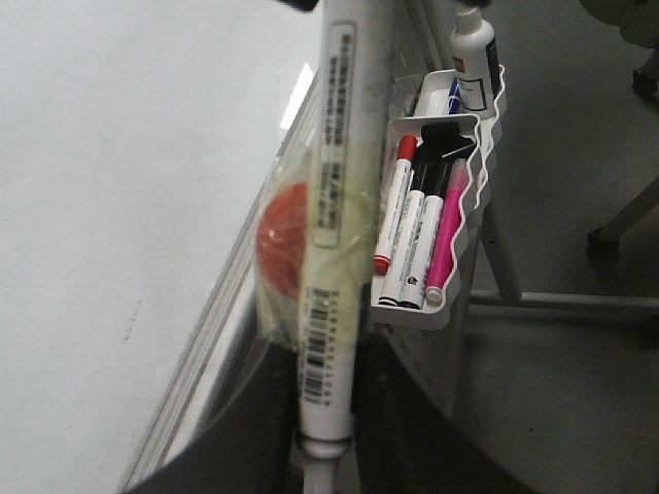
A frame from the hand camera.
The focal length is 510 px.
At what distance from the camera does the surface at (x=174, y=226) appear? 9 in
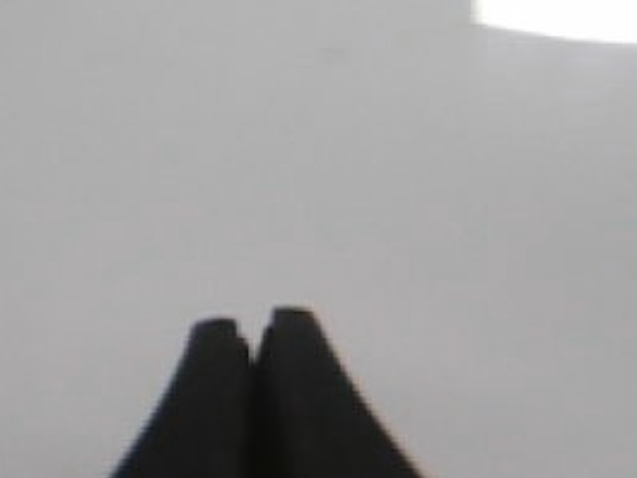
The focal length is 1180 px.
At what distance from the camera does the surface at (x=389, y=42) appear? 12 in
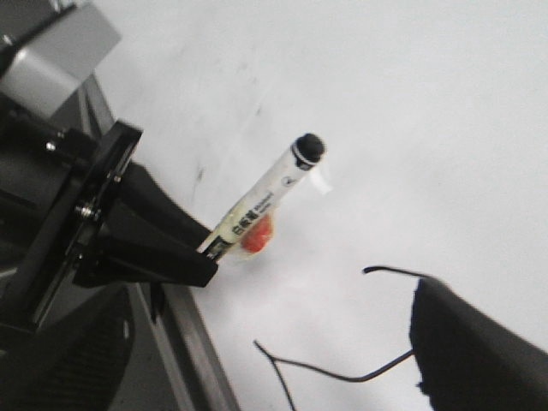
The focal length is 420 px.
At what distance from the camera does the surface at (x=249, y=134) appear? 14 in
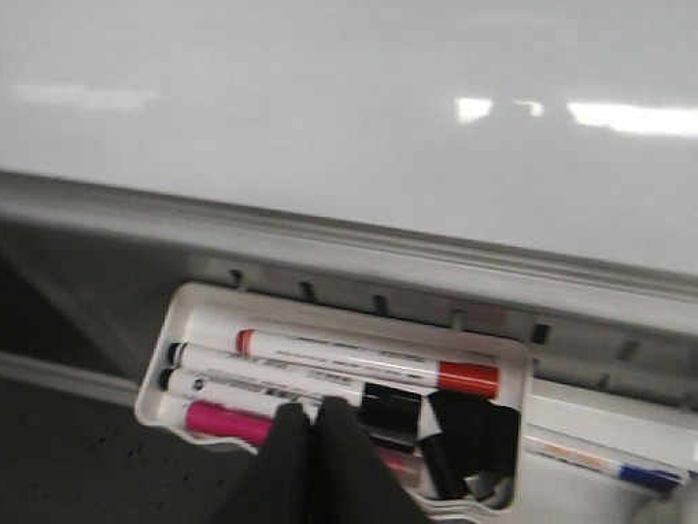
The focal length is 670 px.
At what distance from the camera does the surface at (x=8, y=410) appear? 45 in
